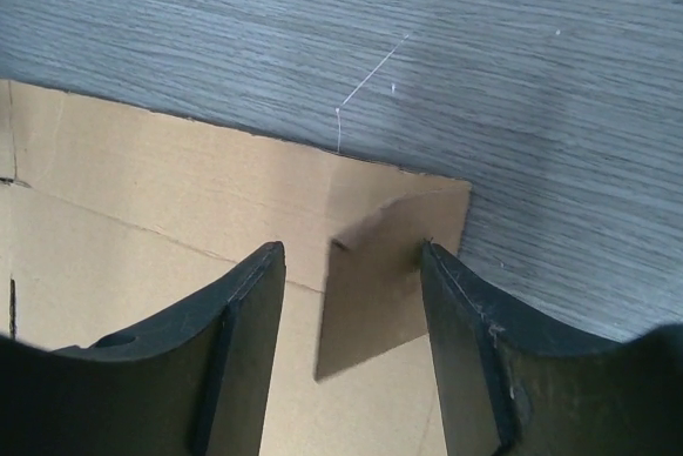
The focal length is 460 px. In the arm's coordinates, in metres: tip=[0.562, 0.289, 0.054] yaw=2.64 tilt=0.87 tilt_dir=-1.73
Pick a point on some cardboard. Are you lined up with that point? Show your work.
Cardboard: pixel (130, 206)
Going straight down, the gripper lands at: (348, 248)
Error right in the picture: about -0.133 m
Error up in the picture: about 0.007 m
Picture right, in the arm's axes = (cos(yaw), sin(yaw)) = (cos(2.64), sin(2.64)) = (-0.877, 0.481)
Picture up, in the arm's axes = (-sin(yaw), cos(yaw)) = (-0.481, -0.877)
Move = error right * picture right + error up * picture up = -0.133 * (-0.877, 0.481) + 0.007 * (-0.481, -0.877) = (0.113, -0.070) m
Target = tip + move = (0.562, 0.289) + (0.113, -0.070) = (0.675, 0.219) m
Distance to move = sqrt(0.113^2 + (-0.070)^2) = 0.133 m
Lined up (within 0.02 m)? 0.133 >= 0.02, so no
